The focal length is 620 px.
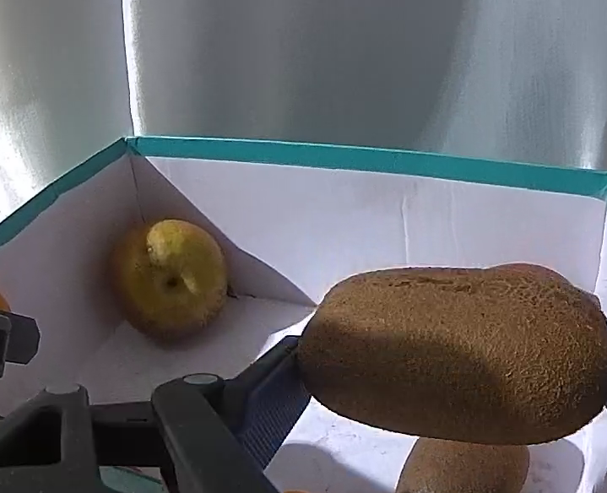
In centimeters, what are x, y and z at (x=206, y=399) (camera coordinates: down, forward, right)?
(2.4, 9.8, -1.6)

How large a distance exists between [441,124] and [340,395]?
0.292m

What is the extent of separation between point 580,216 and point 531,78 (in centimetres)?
11.2

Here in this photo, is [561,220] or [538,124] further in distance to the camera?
[538,124]

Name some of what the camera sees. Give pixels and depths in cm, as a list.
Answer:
- large brown kiwi [459,354]: 11.4 cm

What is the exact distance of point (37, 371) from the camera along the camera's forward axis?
0.321 meters

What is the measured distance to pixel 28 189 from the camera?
0.445 meters

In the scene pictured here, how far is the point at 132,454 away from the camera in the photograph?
0.296 ft

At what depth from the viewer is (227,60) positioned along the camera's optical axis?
14.50 inches

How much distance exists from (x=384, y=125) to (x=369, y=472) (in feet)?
0.708

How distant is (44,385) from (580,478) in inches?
10.97

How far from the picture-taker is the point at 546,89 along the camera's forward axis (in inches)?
13.87

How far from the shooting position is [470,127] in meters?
0.381

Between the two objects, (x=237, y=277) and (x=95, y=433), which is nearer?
(x=95, y=433)

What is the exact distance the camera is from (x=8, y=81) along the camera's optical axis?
393mm

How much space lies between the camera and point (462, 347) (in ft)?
0.374

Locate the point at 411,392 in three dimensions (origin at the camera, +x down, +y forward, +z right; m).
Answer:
(0.028, 0.118, 0.020)

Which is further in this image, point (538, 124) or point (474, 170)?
point (538, 124)
